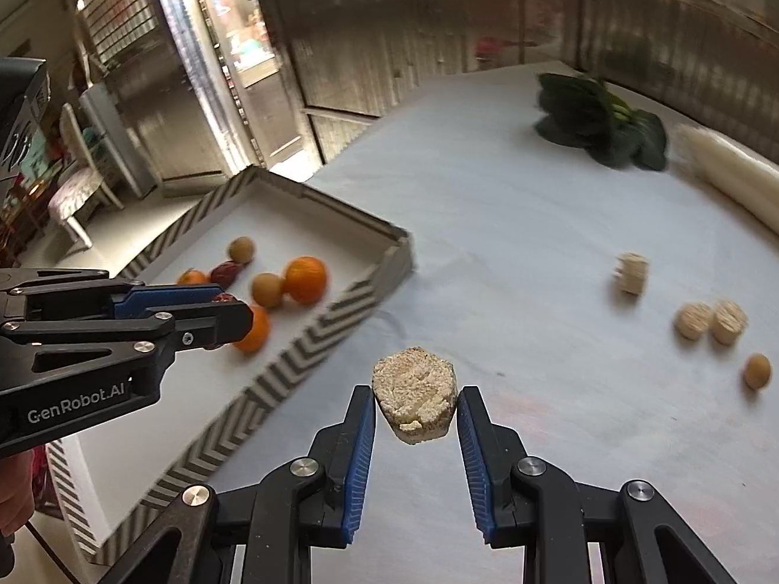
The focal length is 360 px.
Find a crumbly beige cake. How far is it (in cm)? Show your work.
Location: (415, 394)
Edges: (403, 350), (433, 439)
Size in pixels = sqrt((433 - 403)^2 + (439 - 350)^2) = 94 px
Actual size ≈ 3.2 cm
Depth = focal length * actual size / size in pixels = 360 * 3.2 / 94 = 12.3 cm
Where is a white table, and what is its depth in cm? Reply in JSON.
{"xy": [524, 241], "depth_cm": 27.1}
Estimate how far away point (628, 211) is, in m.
0.279
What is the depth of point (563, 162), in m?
0.330
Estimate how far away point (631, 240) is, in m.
0.259
